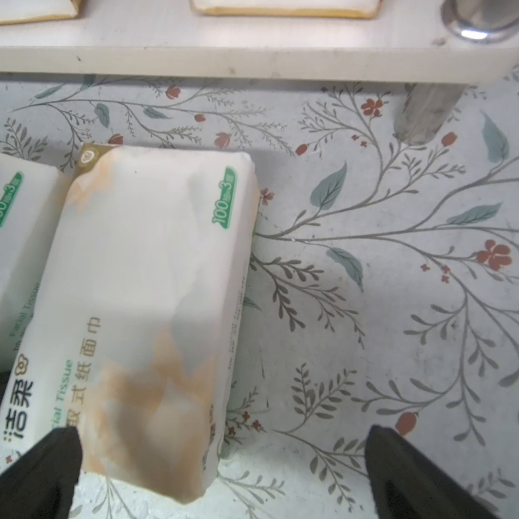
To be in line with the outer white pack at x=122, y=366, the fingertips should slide 4 cm to the left.
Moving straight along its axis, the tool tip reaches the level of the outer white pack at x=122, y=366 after 3 cm.
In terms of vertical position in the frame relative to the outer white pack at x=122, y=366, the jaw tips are further down.
